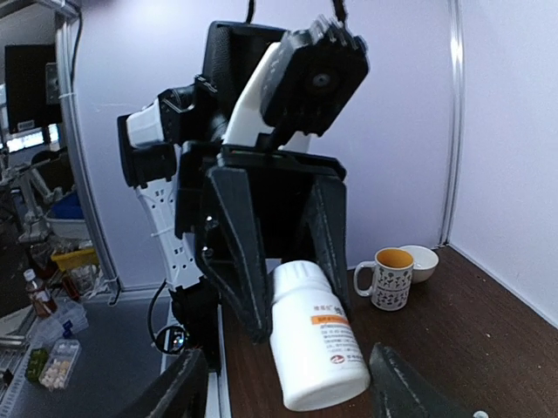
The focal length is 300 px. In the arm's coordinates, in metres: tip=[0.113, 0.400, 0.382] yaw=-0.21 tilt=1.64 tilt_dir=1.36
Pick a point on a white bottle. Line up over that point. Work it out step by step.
White bottle: at (323, 370)
Where the gripper would land: (287, 365)
Offset right in the picture ≈ 0.011 m
Offset up in the picture ≈ -0.005 m
Picture right, in the arm's axes = (cos(yaw), sin(yaw)) = (cos(-0.21), sin(-0.21)) = (0.978, -0.208)
Picture up, in the arm's axes = (-sin(yaw), cos(yaw)) = (0.208, 0.978)
Move = offset right × picture right + offset up × picture up = 0.011 × (0.978, -0.208) + (-0.005) × (0.208, 0.978) = (0.010, -0.007) m
Target = tip + move = (0.113, 0.400) + (0.010, -0.007) = (0.123, 0.393) m
Length of the move = √(0.010² + (-0.007)²) = 0.012 m
Lined up before the move (within 0.02 m)? 0.012 < 0.02, so yes
